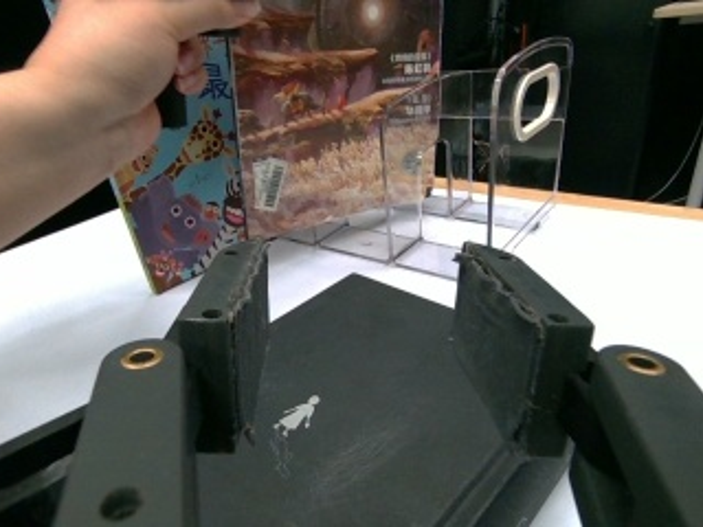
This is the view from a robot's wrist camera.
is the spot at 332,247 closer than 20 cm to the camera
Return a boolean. False
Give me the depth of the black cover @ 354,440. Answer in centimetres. Around 18.5 cm
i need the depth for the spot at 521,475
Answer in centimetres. Around 17.0 cm
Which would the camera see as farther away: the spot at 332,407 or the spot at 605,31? The spot at 605,31
